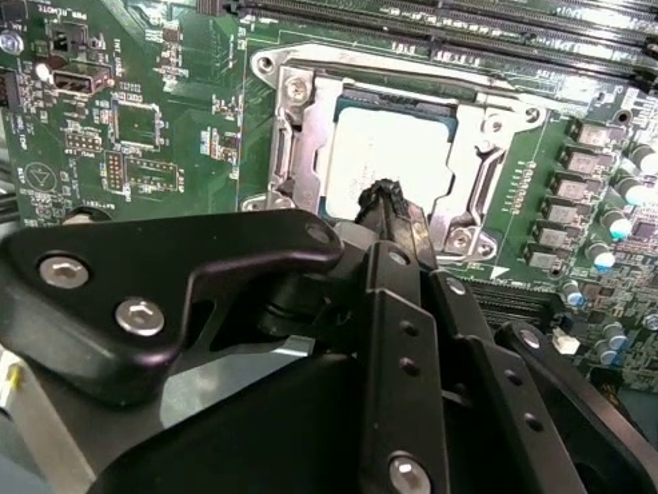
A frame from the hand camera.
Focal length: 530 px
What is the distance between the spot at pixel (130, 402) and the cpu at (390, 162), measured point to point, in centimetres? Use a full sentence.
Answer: The distance from the spot at pixel (130, 402) to the cpu at (390, 162) is 13.7 centimetres.
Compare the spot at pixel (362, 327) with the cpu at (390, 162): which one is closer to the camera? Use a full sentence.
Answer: The spot at pixel (362, 327) and the cpu at (390, 162) differ in depth, and the closer of them is the spot at pixel (362, 327).
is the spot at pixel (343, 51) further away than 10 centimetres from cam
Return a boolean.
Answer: True
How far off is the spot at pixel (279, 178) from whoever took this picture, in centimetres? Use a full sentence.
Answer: Along the camera's viewing axis, the spot at pixel (279, 178) is 19.9 centimetres out.
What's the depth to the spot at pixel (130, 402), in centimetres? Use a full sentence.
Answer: The camera sees the spot at pixel (130, 402) at a depth of 7.4 centimetres.
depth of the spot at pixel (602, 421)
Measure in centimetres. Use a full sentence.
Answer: In this image, the depth of the spot at pixel (602, 421) is roughly 10.0 centimetres.
